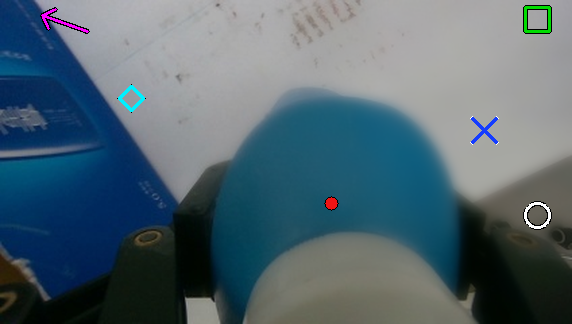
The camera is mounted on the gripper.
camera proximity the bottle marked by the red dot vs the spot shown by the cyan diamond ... the bottle marked by the red dot
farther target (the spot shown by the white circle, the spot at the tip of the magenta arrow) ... the spot shown by the white circle
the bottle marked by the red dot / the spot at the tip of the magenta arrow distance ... 35.1 cm
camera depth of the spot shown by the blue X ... 30.0 cm
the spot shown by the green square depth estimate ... 27.9 cm
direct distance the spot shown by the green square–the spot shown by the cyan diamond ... 40.4 cm
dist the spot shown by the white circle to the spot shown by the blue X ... 108.6 cm
